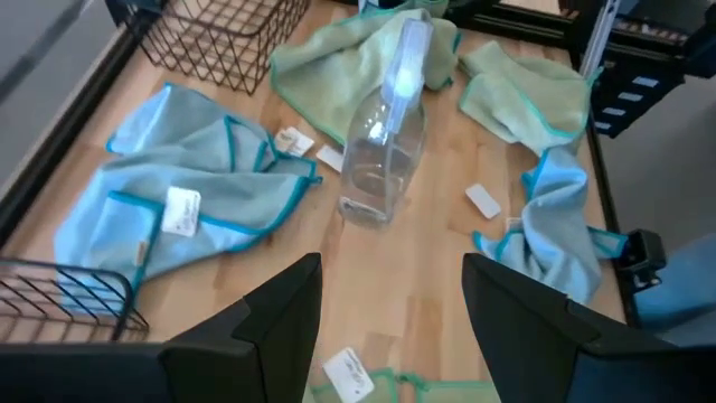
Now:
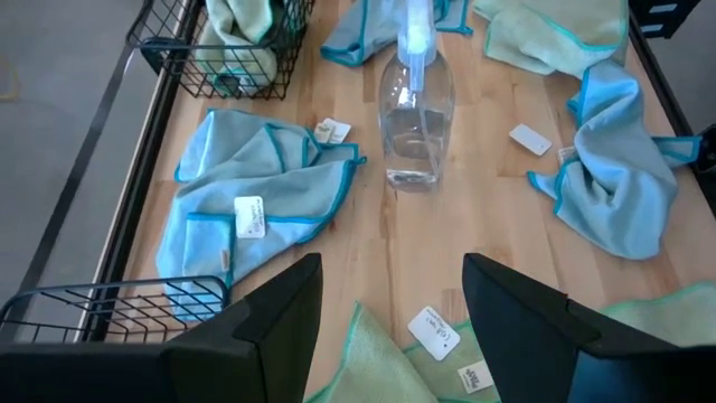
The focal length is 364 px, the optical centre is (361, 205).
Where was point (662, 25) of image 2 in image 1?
[610, 125]
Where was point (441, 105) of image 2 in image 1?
[410, 149]
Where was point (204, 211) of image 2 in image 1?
[130, 192]
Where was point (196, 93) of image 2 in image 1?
[156, 61]
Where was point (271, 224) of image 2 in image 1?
[203, 224]
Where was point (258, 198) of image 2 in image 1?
[196, 194]
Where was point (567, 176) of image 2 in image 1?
[509, 245]
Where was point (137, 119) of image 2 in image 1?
[83, 65]
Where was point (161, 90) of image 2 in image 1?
[117, 45]
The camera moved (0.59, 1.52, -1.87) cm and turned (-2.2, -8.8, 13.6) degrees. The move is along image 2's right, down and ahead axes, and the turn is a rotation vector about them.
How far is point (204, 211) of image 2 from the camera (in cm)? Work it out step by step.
In image 1: (130, 192)
Lens distortion: small
With the camera's turn undone = (130, 192) rotated by (2.2, 8.8, -13.6) degrees = (203, 224)
Shift in y = 224 − 211 = 13 px
Pixels from centre = 224 − 205 = 19 px
Depth = (focal length × move down − pixels from centre × move ahead) ÷ shift = (364 × 1.52 − 19 × (-1.87)) ÷ 13 = (553.28 − (-35.53)) ÷ 13 = 588.81 ÷ 13 = 45.3 cm
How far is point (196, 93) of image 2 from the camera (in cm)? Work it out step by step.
In image 1: (156, 61)
Lens distortion: small
With the camera's turn undone = (156, 61) rotated by (2.2, 8.8, -13.6) degrees = (195, 99)
Shift in y = 99 − 93 = 6 px, too small to triangulate
Depth ≈ 59.8 cm
